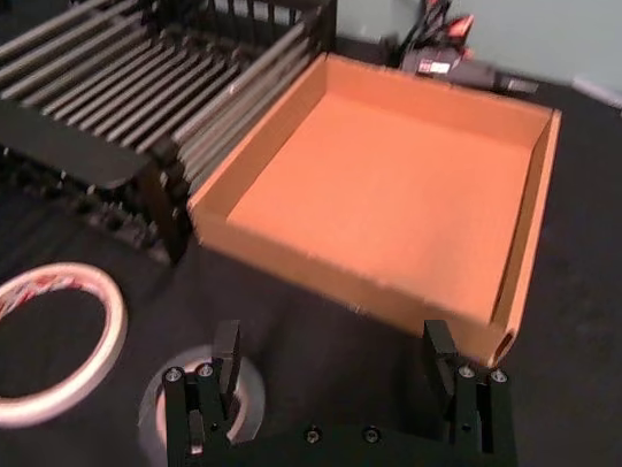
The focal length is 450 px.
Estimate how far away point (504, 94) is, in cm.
41.9
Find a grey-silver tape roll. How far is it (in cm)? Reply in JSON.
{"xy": [251, 389], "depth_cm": 23.1}
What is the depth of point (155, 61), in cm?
45.4
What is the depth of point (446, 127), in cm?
39.1
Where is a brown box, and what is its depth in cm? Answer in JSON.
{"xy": [386, 190], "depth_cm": 34.2}
